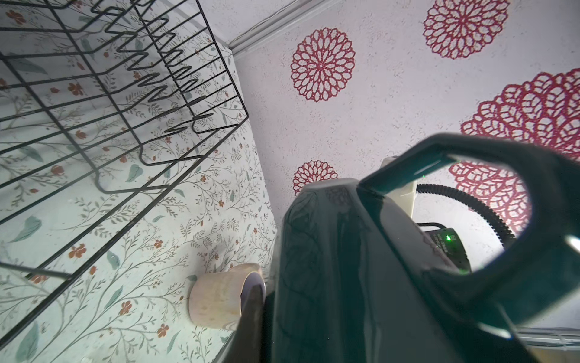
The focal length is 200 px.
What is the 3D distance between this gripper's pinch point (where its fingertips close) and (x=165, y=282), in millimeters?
319

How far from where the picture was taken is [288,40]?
69.4 centimetres

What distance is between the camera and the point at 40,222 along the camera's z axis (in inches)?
8.81

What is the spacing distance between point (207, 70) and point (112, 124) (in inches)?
12.92

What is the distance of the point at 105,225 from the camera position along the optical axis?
27.8 cm

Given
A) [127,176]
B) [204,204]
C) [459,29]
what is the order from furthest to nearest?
[459,29] → [204,204] → [127,176]

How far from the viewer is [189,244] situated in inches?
15.55

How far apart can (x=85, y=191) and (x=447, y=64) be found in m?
0.831

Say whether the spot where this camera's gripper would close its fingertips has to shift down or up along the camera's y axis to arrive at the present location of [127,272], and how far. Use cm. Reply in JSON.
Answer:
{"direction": "down", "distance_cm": 7.3}

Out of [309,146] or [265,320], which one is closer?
[265,320]

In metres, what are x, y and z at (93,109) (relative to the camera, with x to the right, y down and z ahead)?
(-0.258, -0.096, 0.293)

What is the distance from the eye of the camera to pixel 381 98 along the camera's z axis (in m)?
0.618

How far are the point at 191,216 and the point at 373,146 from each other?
568mm

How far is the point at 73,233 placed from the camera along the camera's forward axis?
247 mm

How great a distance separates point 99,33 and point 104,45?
2.0 centimetres

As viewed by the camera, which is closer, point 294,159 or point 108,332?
point 108,332

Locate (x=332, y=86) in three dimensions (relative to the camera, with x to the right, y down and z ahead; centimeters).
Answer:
(19.8, -28.9, 66.6)

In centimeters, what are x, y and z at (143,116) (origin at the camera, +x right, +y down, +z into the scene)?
(-23.0, -10.7, 36.3)

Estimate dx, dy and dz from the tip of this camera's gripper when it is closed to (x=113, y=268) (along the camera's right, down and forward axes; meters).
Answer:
(-0.216, 0.062, 0.182)

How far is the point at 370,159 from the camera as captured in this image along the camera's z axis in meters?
0.658

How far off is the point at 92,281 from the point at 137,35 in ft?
1.311

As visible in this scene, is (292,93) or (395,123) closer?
(395,123)

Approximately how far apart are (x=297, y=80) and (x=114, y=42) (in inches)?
20.37

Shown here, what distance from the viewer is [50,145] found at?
0.799 feet

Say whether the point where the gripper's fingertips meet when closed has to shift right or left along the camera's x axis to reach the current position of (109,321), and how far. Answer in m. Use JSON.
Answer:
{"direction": "left", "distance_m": 0.209}

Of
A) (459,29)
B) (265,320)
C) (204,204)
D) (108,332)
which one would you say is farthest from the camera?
(459,29)

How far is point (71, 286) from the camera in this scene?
0.236 m
